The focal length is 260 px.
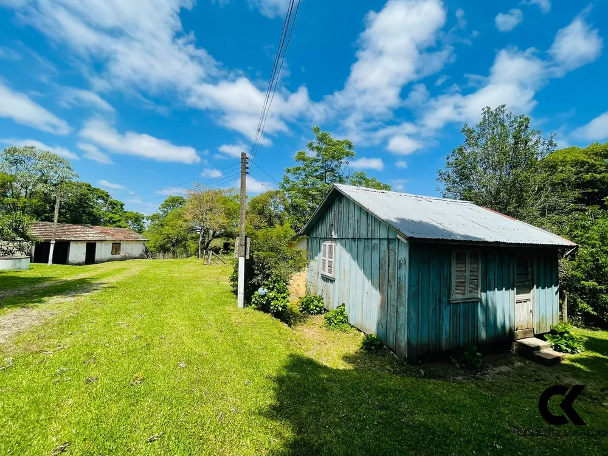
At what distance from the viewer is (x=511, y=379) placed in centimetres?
597

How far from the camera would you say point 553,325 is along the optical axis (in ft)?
27.6

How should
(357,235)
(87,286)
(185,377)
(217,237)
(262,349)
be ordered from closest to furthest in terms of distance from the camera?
1. (185,377)
2. (262,349)
3. (357,235)
4. (87,286)
5. (217,237)

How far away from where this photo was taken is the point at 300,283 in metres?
16.5

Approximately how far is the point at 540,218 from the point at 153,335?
73.2 feet

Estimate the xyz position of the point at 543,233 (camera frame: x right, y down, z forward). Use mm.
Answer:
(8304, 179, 8953)

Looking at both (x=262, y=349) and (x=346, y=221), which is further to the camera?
(x=346, y=221)

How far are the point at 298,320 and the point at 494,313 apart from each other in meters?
5.88

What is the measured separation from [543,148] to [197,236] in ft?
124

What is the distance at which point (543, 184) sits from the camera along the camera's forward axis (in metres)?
19.0

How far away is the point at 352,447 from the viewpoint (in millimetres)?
3086

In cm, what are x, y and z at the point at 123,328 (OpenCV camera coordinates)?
(-439, 244, 628)

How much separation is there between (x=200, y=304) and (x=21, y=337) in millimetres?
4337

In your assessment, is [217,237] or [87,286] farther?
[217,237]

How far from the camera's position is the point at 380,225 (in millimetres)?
7359

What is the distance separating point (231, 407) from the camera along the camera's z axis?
12.2 feet

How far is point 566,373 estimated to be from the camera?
6.43m

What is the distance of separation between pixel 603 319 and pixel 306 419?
546 inches

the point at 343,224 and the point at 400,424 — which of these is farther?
the point at 343,224

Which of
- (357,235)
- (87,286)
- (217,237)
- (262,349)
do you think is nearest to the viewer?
(262,349)

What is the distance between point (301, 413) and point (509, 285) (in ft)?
23.8

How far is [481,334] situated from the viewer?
23.0 feet

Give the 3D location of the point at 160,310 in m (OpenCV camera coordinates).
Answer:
(-4.43, 2.57, 7.99)
